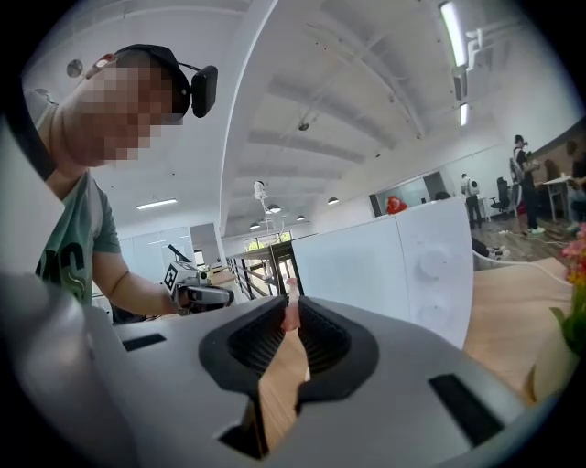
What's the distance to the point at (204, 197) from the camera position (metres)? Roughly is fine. Approximately 4.66 m
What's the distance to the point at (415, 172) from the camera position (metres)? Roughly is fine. Approximately 4.04 m
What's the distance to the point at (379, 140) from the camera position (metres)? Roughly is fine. Approximately 3.78 m
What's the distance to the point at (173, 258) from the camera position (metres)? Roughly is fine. Approximately 3.70 m
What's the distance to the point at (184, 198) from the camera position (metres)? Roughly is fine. Approximately 4.26 m
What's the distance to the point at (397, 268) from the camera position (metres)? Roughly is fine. Approximately 0.19 m
